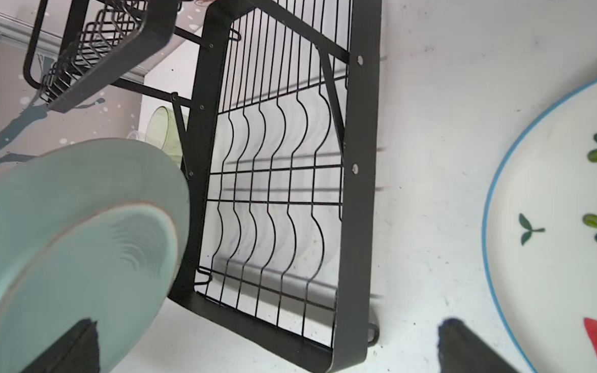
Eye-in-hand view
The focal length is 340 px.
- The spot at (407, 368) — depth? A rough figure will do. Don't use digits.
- Three hundred thirteen millimetres
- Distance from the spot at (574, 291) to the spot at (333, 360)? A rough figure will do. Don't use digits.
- One hundred sixty millimetres
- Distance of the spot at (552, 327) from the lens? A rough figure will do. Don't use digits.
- Two hundred thirty-four millimetres
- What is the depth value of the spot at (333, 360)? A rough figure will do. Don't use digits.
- Two hundred seventy-eight millimetres
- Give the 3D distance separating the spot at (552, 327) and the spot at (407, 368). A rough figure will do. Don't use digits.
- One hundred eighteen millimetres
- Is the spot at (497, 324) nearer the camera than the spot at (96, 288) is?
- No
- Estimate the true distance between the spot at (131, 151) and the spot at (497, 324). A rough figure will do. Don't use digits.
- Two hundred seventy-nine millimetres
